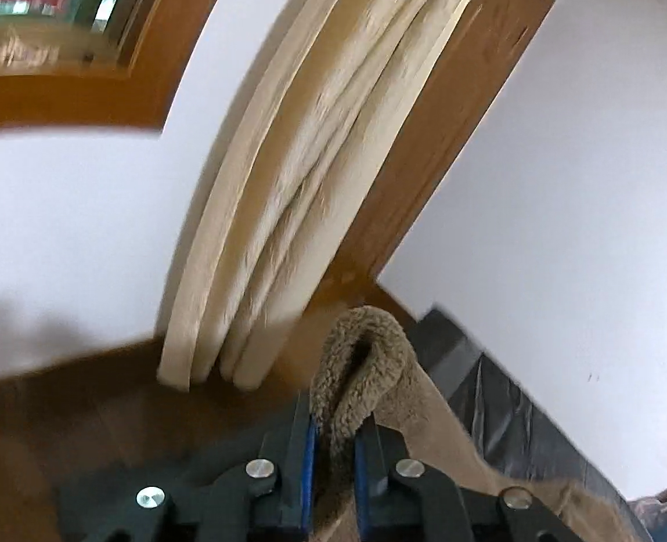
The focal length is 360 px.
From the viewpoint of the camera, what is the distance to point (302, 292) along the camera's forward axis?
86.9 cm

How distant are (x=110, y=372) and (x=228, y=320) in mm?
376

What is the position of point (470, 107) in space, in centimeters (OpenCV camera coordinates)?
(60.0, -73.8, 135.6)

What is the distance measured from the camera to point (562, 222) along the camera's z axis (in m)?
1.387

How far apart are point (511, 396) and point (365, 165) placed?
0.526m

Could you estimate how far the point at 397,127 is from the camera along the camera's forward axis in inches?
26.89

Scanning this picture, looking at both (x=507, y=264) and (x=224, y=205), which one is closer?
(x=224, y=205)

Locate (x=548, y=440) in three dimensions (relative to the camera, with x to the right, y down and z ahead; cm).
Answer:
(38.4, 29.2, 48.3)

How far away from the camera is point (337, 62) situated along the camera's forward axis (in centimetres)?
52.9

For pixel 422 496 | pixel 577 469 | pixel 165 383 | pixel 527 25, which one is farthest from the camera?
pixel 527 25

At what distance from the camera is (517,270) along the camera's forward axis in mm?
1555

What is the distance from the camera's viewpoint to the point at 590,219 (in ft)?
4.275

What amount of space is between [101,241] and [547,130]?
1.750 m

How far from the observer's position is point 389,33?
1.776ft

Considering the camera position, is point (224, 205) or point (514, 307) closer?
point (224, 205)

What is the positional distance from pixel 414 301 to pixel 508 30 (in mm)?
1477

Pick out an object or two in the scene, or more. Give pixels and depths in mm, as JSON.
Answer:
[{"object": "towel", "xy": [368, 358], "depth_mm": 102}]

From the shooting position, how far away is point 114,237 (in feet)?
1.977
